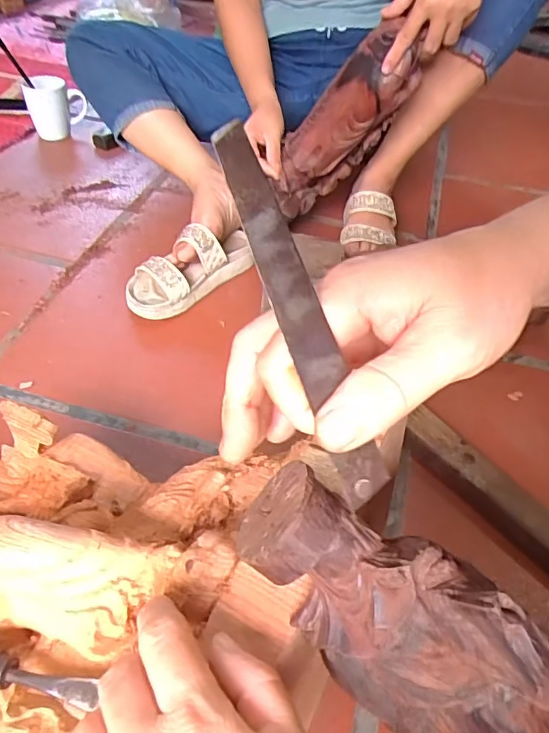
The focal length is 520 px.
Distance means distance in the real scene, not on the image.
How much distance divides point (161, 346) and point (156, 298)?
2.95 inches

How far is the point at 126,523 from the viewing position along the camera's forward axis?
0.37m

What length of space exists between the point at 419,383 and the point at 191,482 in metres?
0.24

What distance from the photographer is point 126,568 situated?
0.956 feet

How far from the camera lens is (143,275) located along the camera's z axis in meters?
0.72

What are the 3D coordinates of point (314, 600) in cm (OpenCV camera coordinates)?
(1.8, 10.4, 23.4)

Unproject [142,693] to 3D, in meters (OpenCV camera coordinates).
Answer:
(-0.049, 0.122, 0.195)

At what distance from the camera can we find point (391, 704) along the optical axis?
24.9 cm

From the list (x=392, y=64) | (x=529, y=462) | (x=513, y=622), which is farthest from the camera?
(x=392, y=64)

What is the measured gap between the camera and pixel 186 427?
59.2 centimetres

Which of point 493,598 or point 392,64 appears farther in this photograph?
point 392,64

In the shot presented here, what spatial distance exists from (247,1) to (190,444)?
67.1cm

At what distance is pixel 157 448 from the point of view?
0.58m

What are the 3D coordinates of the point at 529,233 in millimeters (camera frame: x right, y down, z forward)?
(101, -53, 207)

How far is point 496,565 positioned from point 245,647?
360 millimetres

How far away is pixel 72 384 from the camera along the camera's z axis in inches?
24.62

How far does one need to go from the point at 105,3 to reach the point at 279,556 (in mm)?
1556

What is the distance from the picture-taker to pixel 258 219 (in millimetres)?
179

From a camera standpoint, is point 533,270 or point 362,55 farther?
point 362,55

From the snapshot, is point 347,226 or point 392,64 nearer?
point 392,64

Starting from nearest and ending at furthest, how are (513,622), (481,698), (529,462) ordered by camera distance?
(513,622), (481,698), (529,462)

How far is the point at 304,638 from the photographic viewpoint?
233 millimetres

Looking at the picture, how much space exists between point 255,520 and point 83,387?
0.45m
